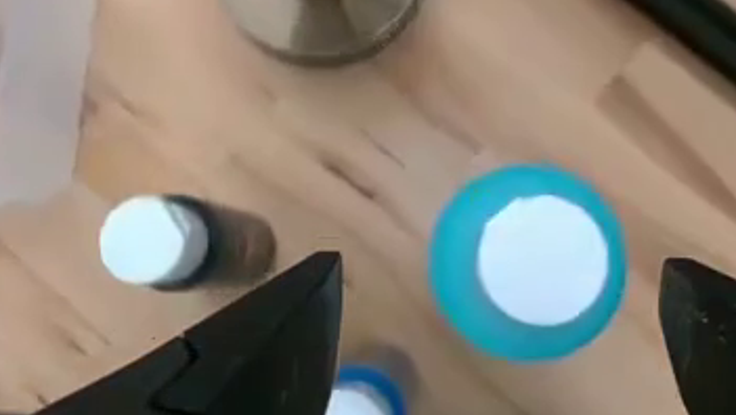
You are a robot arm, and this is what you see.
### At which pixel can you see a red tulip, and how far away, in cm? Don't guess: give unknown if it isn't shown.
unknown

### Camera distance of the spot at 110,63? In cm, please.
33.2 cm

